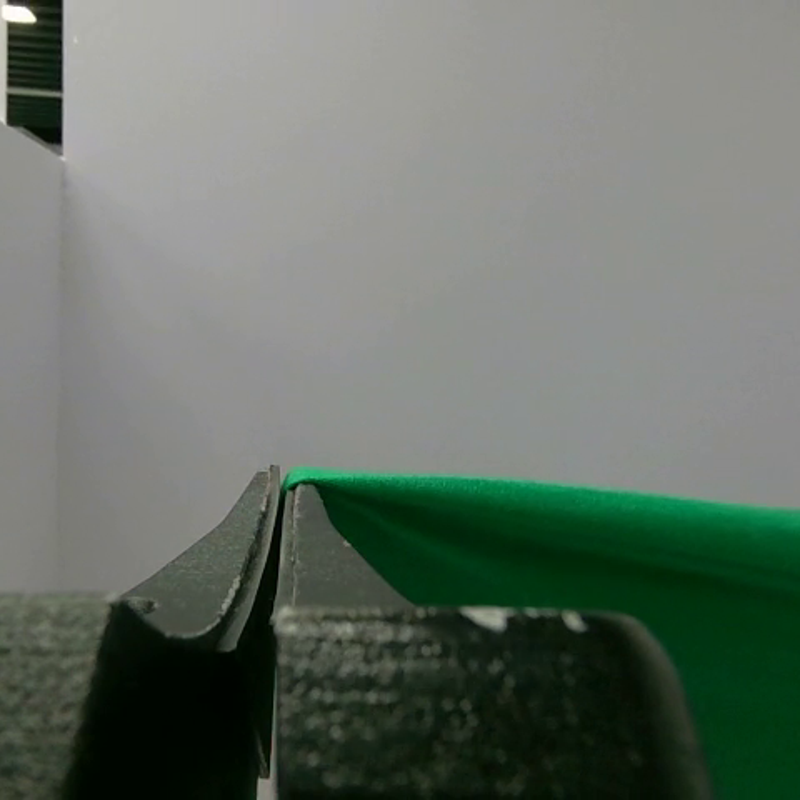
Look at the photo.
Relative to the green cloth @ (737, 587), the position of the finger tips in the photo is higher.
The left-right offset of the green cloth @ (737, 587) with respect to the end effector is 10cm to the right.
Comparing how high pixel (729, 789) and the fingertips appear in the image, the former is lower.
